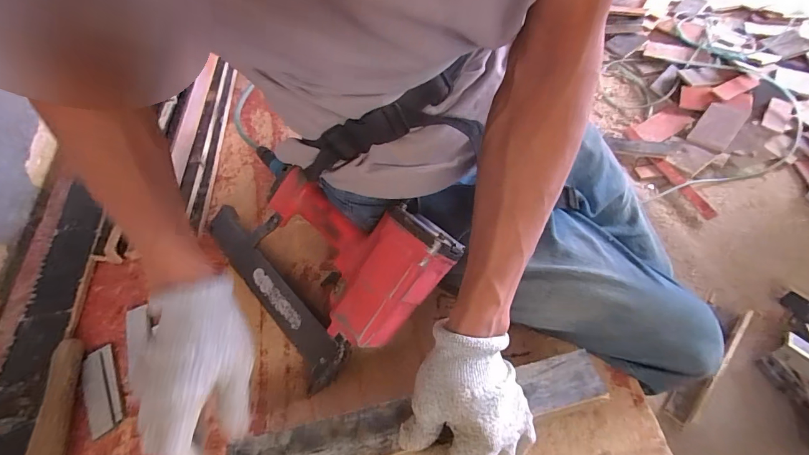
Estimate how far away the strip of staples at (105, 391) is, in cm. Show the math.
Edges: (93, 351), (109, 432)
Physical size ~ 9.8 cm
Size in the image = sqrt((109 - 93)**2 + (432 - 351)**2) = 83 px
Focal length ~ 400 px
Distance = focal length * physical size / size in the image = 400 * 9.8 / 83 = 47.2 cm
